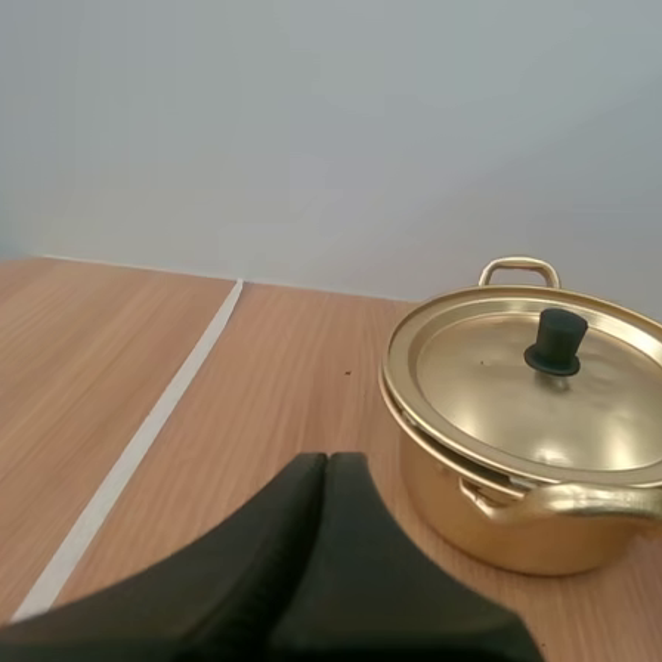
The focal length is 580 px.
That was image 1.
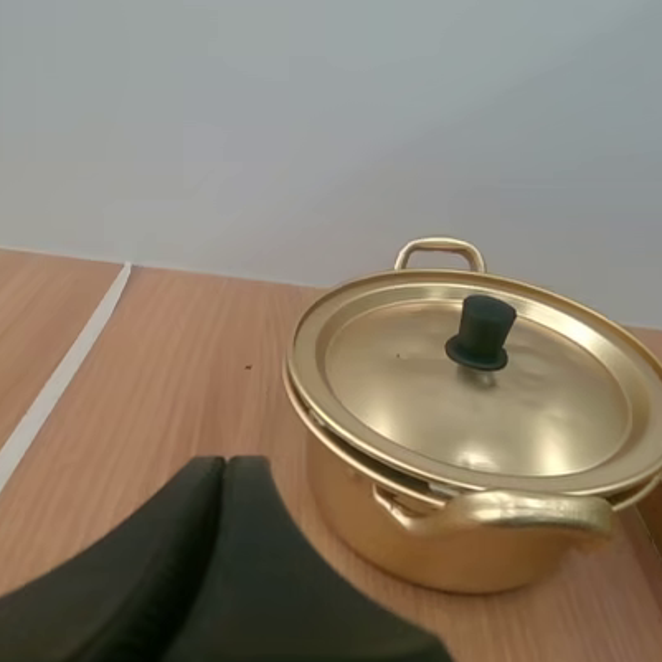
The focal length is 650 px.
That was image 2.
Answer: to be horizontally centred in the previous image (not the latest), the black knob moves left.
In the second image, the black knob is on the right.
